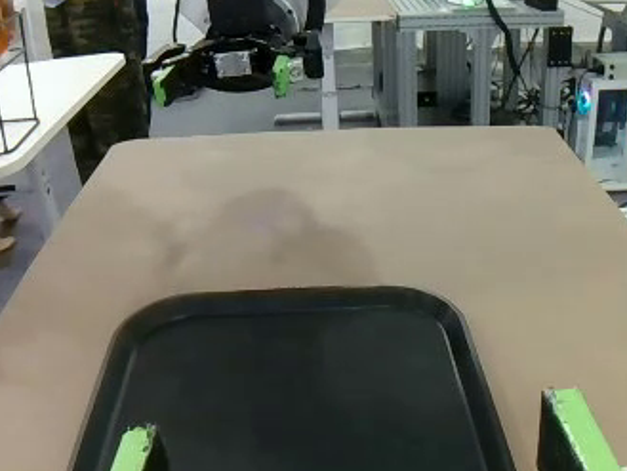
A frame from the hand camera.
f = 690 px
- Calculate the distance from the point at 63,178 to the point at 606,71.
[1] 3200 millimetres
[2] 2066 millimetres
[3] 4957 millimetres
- [2] 2066 millimetres
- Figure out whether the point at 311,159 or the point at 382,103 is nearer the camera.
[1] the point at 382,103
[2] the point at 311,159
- [2] the point at 311,159
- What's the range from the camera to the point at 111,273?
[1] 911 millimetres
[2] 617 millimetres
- [2] 617 millimetres
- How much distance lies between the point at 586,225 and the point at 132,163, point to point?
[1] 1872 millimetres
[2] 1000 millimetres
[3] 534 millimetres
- [3] 534 millimetres
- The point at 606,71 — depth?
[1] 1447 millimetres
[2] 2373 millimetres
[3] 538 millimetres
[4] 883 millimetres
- [2] 2373 millimetres
